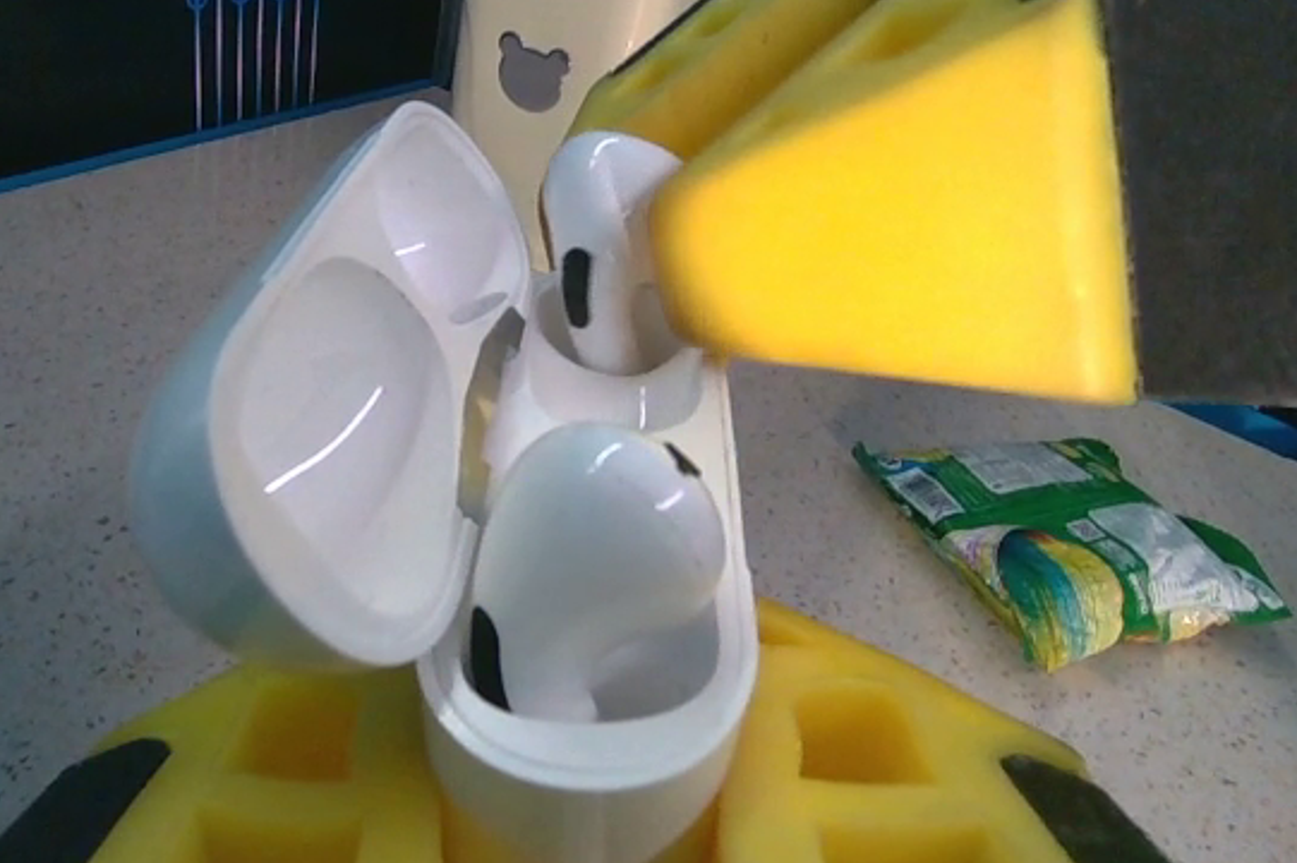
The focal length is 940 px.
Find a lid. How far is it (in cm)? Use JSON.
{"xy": [293, 471], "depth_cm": 5.6}
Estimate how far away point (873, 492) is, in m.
0.46
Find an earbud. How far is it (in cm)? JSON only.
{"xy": [602, 547], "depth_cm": 6.2}
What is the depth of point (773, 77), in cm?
11.3
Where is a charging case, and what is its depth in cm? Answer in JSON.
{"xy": [298, 526], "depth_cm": 5.5}
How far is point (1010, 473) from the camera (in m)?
0.45
